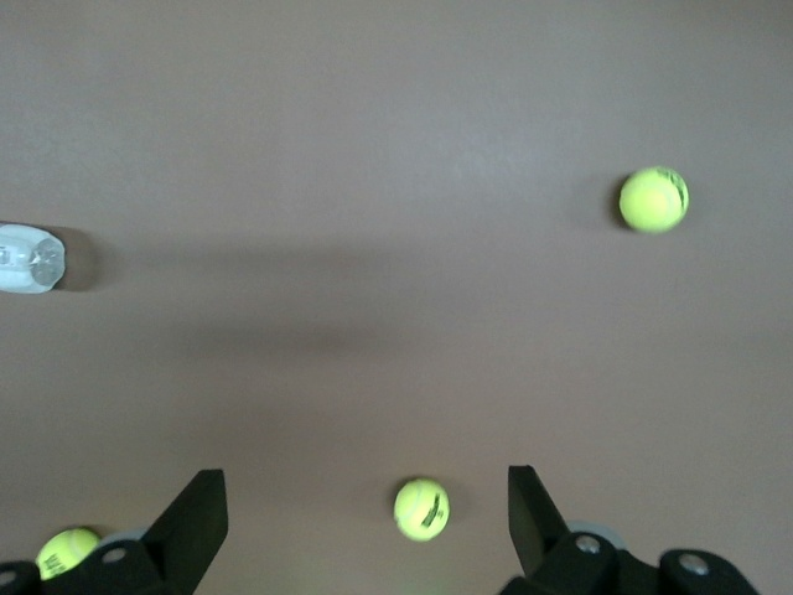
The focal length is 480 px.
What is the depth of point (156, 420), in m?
0.613
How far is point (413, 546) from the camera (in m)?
0.651
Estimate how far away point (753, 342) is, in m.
0.580
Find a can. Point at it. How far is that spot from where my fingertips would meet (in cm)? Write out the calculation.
Where the fingertips would meet: at (368, 474), depth ≈ 16.4 cm
Can: at (27, 259), depth ≈ 50.5 cm
Ahead = object depth − fingertip depth = 50.5 − 16.4 = 34.1 cm
Right of the fingertips ≈ -38.4 cm
Down from the fingertips ≈ -10.2 cm
Total distance = √(ahead² + right² + down²) = √(34.1² + (-38.4)² + (-10.2)²) = 52.4 cm
